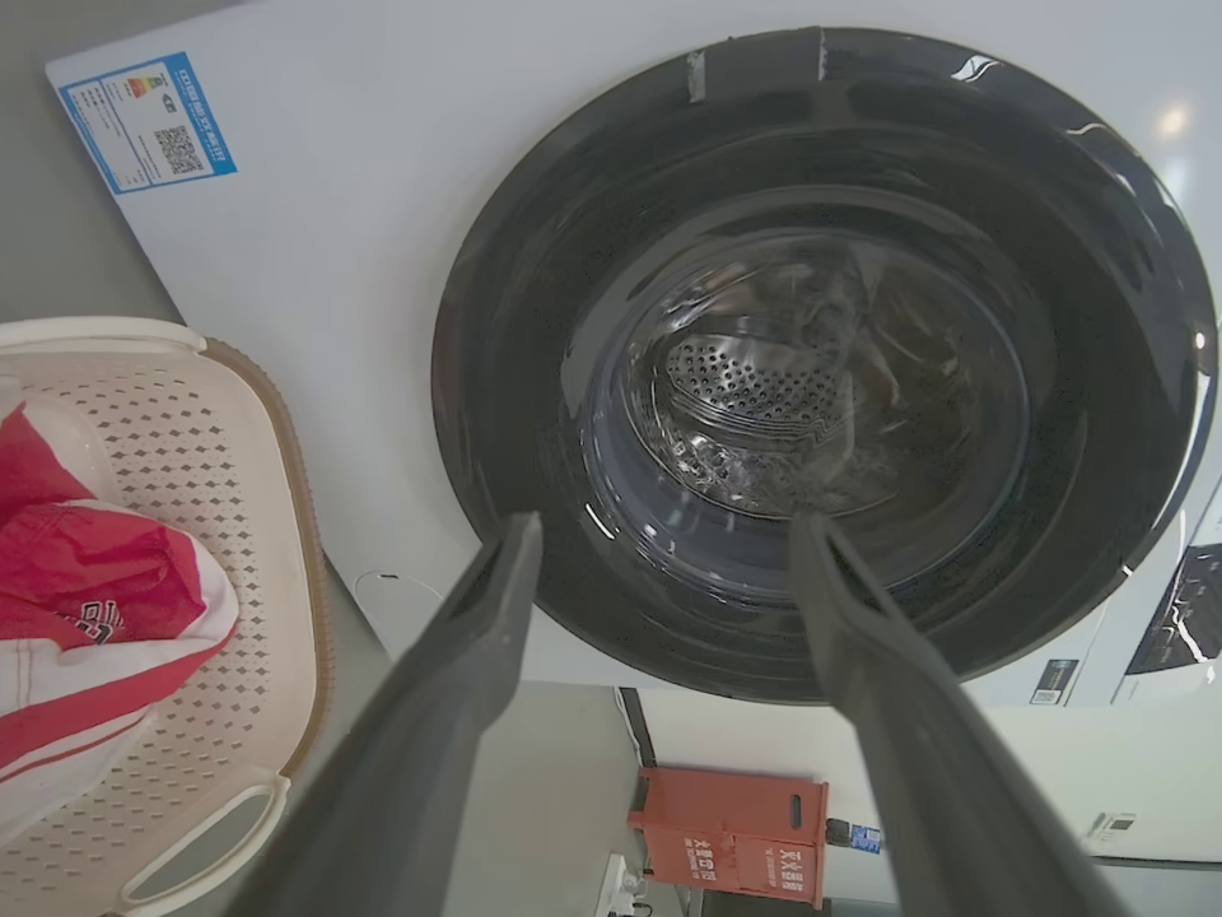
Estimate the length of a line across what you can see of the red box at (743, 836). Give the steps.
Actual span ≈ 45.1 cm
Edge pixels: (630, 824), (825, 845)
Apparent span = √((825 − 630)² + (845 − 824)²) = 196 px
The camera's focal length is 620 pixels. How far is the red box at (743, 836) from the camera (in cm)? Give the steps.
Depth = focal length × actual span / apparent span = 620 × 45.1 / 196 = 142.7 cm
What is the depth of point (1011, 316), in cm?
36.4
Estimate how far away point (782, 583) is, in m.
0.51
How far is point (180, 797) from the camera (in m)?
0.38
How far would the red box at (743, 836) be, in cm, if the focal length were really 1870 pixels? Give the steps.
Depth = focal length × actual span / apparent span = 1870 × 45.1 / 196 = 430.3 cm
